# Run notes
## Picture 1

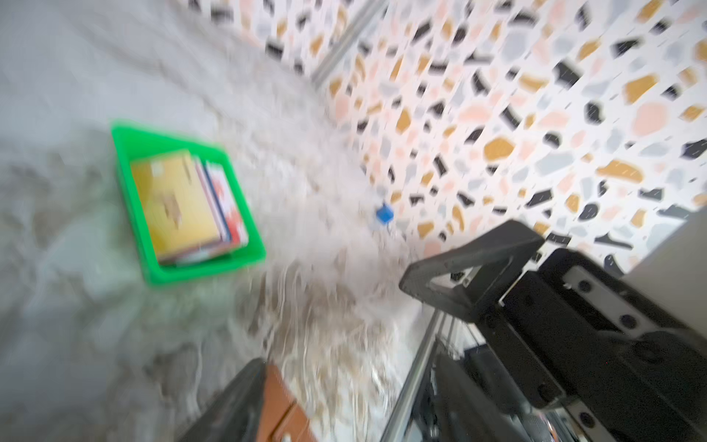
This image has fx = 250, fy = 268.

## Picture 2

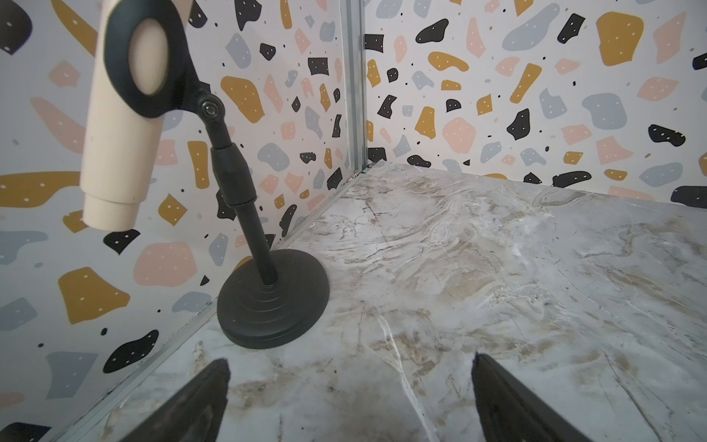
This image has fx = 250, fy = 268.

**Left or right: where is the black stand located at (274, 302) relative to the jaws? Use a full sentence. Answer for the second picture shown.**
Aligning the TCP with the black stand located at (274, 302) requires a shift to the left.

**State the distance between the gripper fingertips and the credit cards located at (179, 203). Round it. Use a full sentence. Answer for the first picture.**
The distance separating the credit cards located at (179, 203) from the fingertips is 21 centimeters.

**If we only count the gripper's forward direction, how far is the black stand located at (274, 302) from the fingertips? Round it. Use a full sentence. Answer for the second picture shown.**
The gripper's remaining advance to be level with the black stand located at (274, 302) is 12 centimeters.

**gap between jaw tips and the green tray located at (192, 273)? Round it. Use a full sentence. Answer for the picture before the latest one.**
The gap between the jaw tips and the green tray located at (192, 273) is about 17 centimeters.

